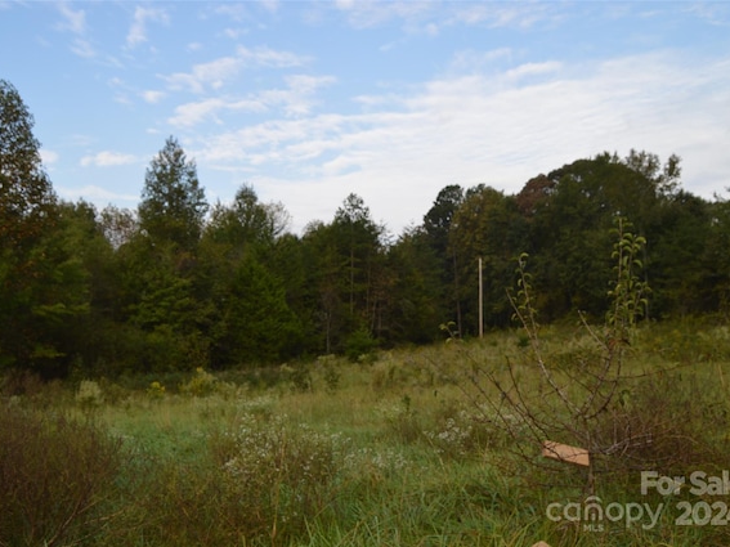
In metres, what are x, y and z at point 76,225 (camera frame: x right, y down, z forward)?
(-16.58, -2.74, 32.03)

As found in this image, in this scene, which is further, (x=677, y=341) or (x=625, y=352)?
(x=677, y=341)

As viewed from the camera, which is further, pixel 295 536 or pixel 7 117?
pixel 7 117

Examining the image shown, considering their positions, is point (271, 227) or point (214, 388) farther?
point (271, 227)

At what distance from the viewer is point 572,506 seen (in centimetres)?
296

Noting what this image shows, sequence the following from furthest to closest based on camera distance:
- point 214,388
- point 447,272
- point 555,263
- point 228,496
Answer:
point 447,272
point 555,263
point 214,388
point 228,496

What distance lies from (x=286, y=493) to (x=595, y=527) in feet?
6.13

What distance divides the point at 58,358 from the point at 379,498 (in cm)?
2350

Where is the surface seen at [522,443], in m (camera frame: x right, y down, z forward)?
(1.28, 1.38, 4.56)

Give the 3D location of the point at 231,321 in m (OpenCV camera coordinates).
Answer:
(-7.65, 2.72, 31.86)

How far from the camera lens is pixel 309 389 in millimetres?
13063

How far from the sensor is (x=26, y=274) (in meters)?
19.5

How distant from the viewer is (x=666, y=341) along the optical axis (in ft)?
39.1

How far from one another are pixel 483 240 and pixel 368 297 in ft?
40.3

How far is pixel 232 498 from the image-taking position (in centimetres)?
328

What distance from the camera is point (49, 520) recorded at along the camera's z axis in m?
3.14

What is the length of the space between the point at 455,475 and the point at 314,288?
33.9m

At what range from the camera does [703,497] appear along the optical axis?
3.11 meters

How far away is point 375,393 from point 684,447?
8023mm

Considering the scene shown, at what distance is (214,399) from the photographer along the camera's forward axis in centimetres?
1077

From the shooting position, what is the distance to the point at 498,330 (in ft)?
128

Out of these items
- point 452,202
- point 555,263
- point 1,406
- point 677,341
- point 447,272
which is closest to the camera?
point 1,406

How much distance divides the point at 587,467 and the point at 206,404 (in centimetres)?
795
